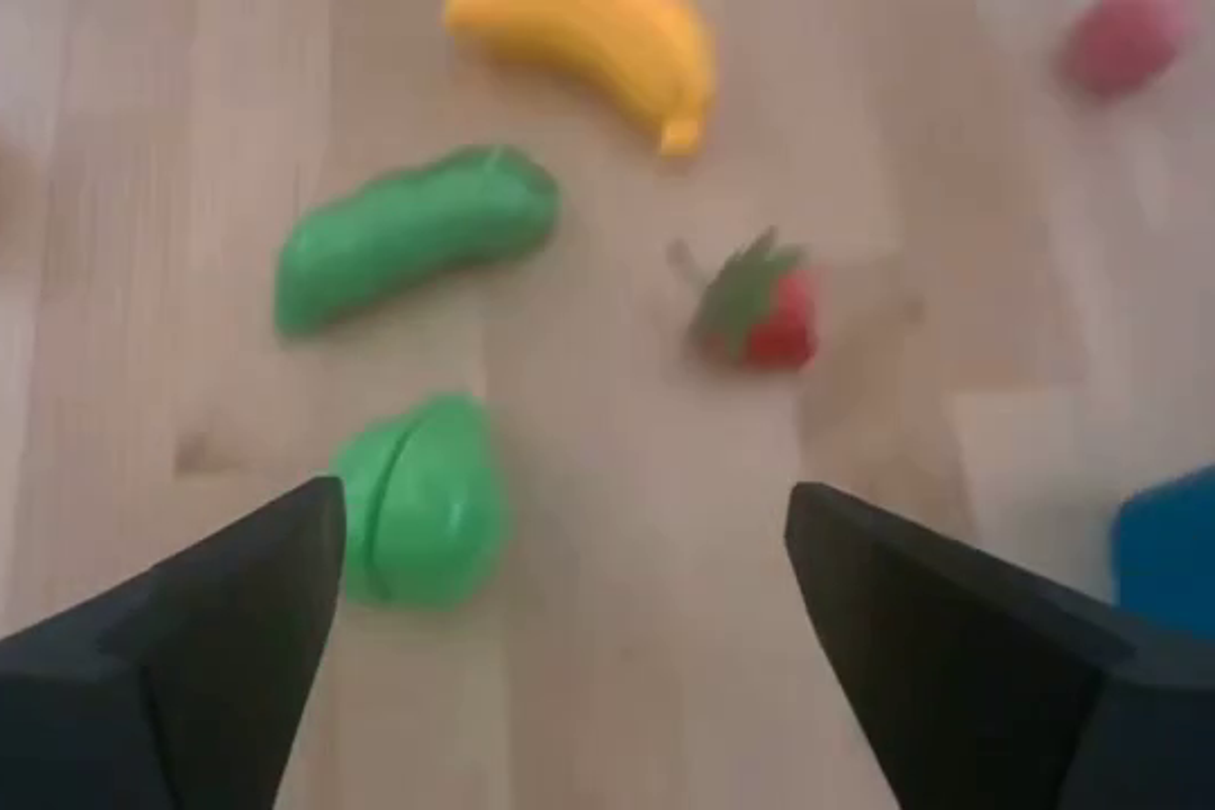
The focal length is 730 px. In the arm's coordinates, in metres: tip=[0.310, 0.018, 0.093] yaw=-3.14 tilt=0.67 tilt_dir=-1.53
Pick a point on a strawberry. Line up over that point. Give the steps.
Strawberry: pixel (757, 334)
Where the gripper would land: (550, 576)
Error right in the image ≈ 0.058 m
Error up in the image ≈ 0.065 m
Image right, in the arm's axes = (cos(yaw), sin(yaw)) = (cos(-3.14), sin(-3.14)) = (-1.000, -0.002)
Image up, in the arm's axes = (-sin(yaw), cos(yaw)) = (0.002, -1.000)
Move = error right * image right + error up * image up = 0.058 * (-1.000, -0.002) + 0.065 * (0.002, -1.000) = (-0.058, -0.065) m
Goal = tip + move = (0.310, 0.018) + (-0.058, -0.065) = (0.252, -0.047) m
Length of the move = sqrt((-0.058)^2 + (-0.065)^2) = 0.087 m
Lined up before moving (within 0.02 m)? 0.087 >= 0.02, so no
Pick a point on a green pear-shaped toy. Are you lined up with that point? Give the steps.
Green pear-shaped toy: pixel (415, 464)
Where the gripper would land: (550, 576)
Error right in the image ≈ -0.033 m
Error up in the image ≈ 0.023 m
Image right, in the arm's axes = (cos(yaw), sin(yaw)) = (cos(-3.14), sin(-3.14)) = (-1.000, -0.002)
Image up, in the arm's axes = (-sin(yaw), cos(yaw)) = (0.002, -1.000)
Move = error right * image right + error up * image up = -0.033 * (-1.000, -0.002) + 0.023 * (0.002, -1.000) = (0.033, -0.023) m
Goal = tip + move = (0.310, 0.018) + (0.033, -0.023) = (0.343, -0.005) m
Length of the move = sqrt(0.033^2 + (-0.023)^2) = 0.040 m
Lined up (within 0.02 m)? 0.040 >= 0.02, so no
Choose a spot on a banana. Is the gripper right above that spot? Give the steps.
Banana: pixel (631, 43)
Where the gripper would land: (550, 576)
Error right in the image ≈ 0.026 m
Error up in the image ≈ 0.162 m
Image right, in the arm's axes = (cos(yaw), sin(yaw)) = (cos(-3.14), sin(-3.14)) = (-1.000, -0.002)
Image up, in the arm's axes = (-sin(yaw), cos(yaw)) = (0.002, -1.000)
Move = error right * image right + error up * image up = 0.026 * (-1.000, -0.002) + 0.162 * (0.002, -1.000) = (-0.026, -0.162) m
Goal = tip + move = (0.310, 0.018) + (-0.026, -0.162) = (0.284, -0.144) m
Length of the move = sqrt((-0.026)^2 + (-0.162)^2) = 0.164 m
Lined up (within 0.02 m)? 0.164 >= 0.02, so no
